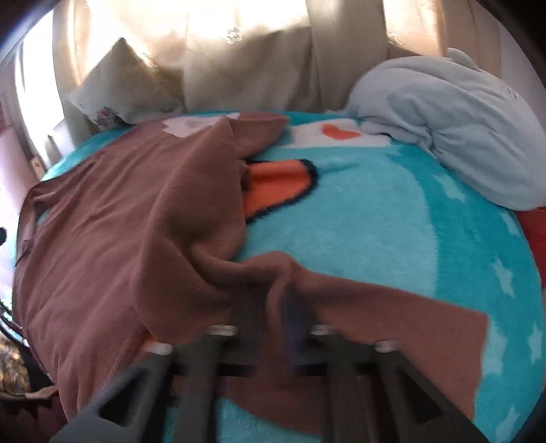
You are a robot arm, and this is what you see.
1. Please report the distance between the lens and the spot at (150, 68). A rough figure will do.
About 31cm.
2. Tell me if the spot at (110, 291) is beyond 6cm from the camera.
yes
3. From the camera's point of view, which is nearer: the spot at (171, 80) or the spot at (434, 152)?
Closer: the spot at (434, 152)
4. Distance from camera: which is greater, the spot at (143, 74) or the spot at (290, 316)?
the spot at (143, 74)
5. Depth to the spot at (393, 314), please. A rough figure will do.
I'd estimate 9cm.
